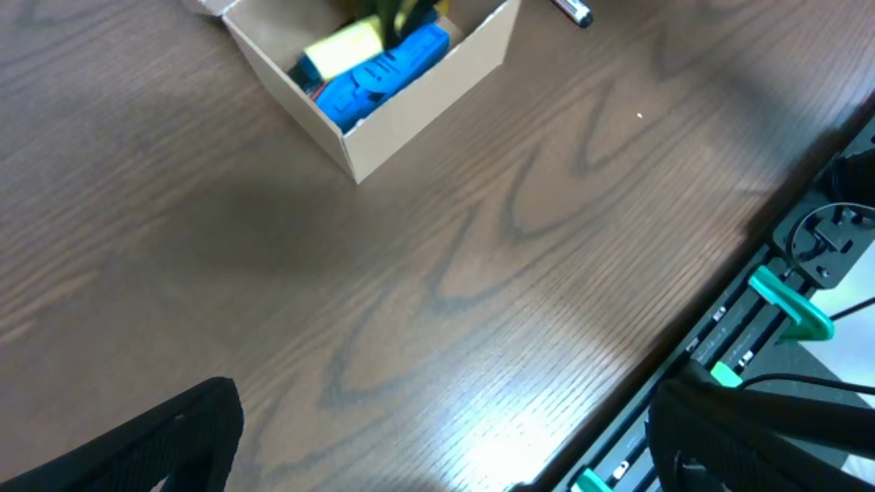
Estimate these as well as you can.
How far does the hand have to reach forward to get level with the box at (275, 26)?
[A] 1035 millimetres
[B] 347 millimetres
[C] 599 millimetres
B
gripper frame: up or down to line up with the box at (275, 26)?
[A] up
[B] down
A
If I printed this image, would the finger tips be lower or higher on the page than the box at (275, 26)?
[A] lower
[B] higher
A
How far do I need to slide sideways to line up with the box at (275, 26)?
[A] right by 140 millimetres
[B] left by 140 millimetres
B
